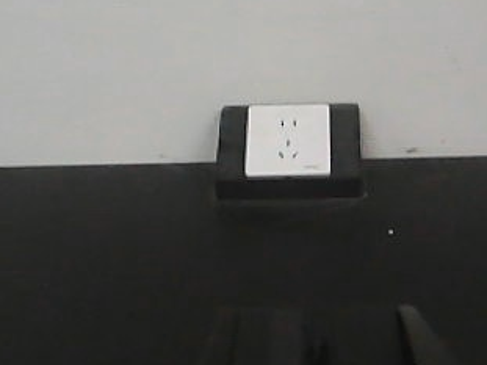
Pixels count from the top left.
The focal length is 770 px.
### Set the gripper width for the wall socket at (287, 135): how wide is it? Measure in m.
The real-world width of the wall socket at (287, 135) is close to 0.084 meters.

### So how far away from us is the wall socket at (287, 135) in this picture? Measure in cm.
The distance from the camera to the wall socket at (287, 135) is 78.4 centimeters.

